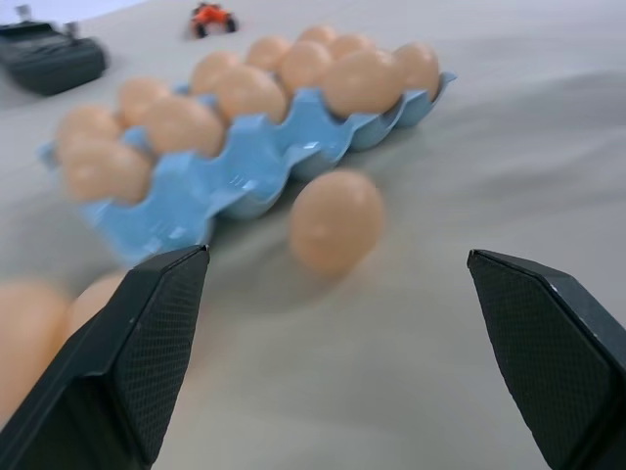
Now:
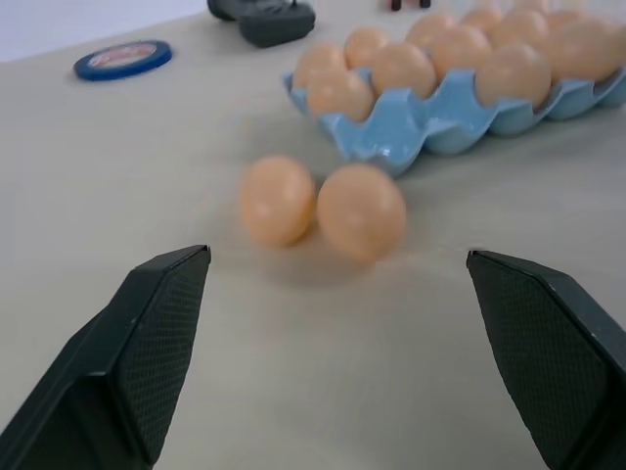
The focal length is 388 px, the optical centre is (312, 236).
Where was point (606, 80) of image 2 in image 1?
[393, 108]
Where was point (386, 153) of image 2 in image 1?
[178, 231]
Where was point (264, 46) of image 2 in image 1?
[50, 93]
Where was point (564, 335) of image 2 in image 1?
on the gripper
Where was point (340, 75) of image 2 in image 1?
[103, 148]
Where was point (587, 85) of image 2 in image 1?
[376, 117]
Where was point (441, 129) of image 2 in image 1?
[230, 197]
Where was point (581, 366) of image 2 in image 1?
on the gripper
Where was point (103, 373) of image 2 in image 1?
on the gripper
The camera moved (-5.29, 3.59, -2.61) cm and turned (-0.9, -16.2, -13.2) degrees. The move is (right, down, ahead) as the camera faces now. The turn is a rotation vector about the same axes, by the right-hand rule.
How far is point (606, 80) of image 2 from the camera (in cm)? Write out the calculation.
In image 1: (393, 108)
Lens distortion: too large to triangulate
Estimated depth ≈ 24.3 cm
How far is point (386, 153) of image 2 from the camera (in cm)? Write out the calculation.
In image 1: (178, 231)
Lens distortion: small
Without the rotation = (178, 231) rotated by (0.9, 16.2, 13.2) degrees = (297, 209)
Shift in x = 297 − 386 = -89 px
Pixels from centre = 297 − 312 = -15 px
Depth = (focal length × move right − pixels from centre × move ahead) / shift = (388 × (-5.29) − (-15) × (-2.61)) / (-89) = (-2052.52 − 39.15) / (-89) = -2091.67 / (-89) = 23.5 cm
